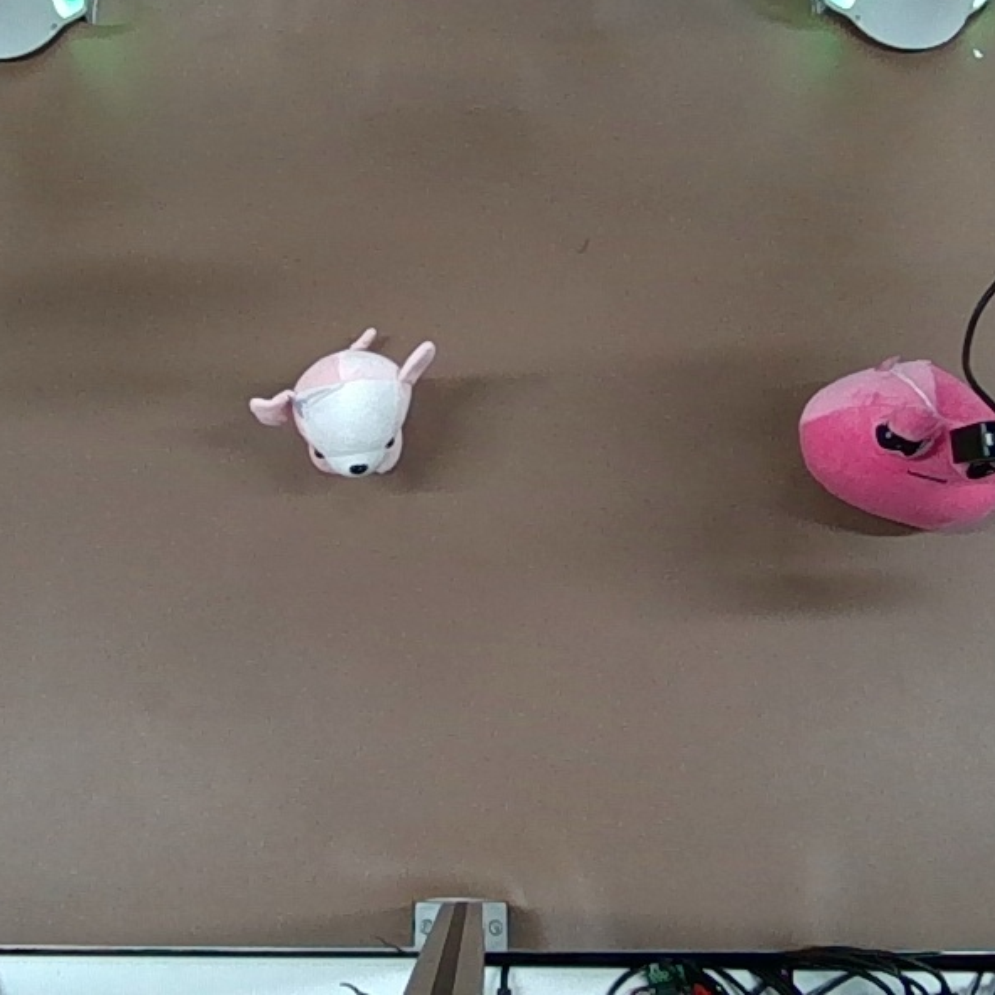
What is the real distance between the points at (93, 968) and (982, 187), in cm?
117.5
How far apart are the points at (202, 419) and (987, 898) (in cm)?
84.8
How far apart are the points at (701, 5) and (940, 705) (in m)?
0.81
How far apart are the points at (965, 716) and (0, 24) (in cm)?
123.2
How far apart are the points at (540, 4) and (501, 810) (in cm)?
88.4
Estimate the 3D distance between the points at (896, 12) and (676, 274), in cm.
40.0
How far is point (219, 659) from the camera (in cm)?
104.9
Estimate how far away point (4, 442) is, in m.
1.13
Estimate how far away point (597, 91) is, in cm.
126.5
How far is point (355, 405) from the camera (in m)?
0.95
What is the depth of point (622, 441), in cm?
111.8
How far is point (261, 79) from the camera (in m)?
1.28
